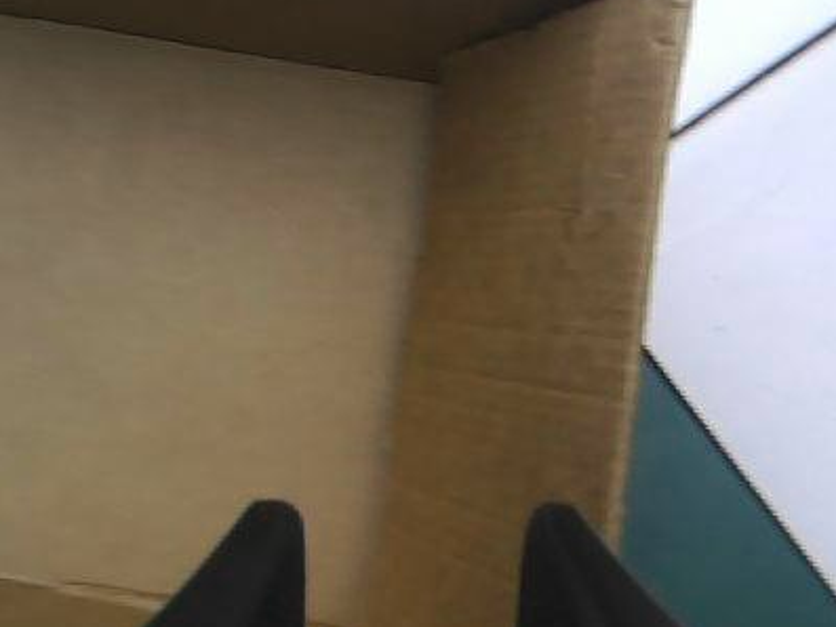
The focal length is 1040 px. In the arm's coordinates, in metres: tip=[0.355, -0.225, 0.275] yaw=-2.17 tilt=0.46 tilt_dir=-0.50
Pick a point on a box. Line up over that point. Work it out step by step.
Box: at (161, 205)
Where the gripper would land: (431, 469)
Error right in the image ≈ -0.088 m
Error up in the image ≈ 0.083 m
Image right, in the arm's axes = (cos(yaw), sin(yaw)) = (cos(-2.17), sin(-2.17)) = (-0.564, -0.826)
Image up, in the arm's axes = (-sin(yaw), cos(yaw)) = (0.826, -0.564)
Move = error right · image right + error up · image up = -0.088 · (-0.564, -0.826) + 0.083 · (0.826, -0.564) = (0.118, 0.026) m
Target = tip + move = (0.355, -0.225) + (0.118, 0.026) = (0.473, -0.199) m
Distance to move = √(0.118² + 0.026²) = 0.121 m
Lined up before the move (within 0.02 m)? 0.121 ≥ 0.02, so no
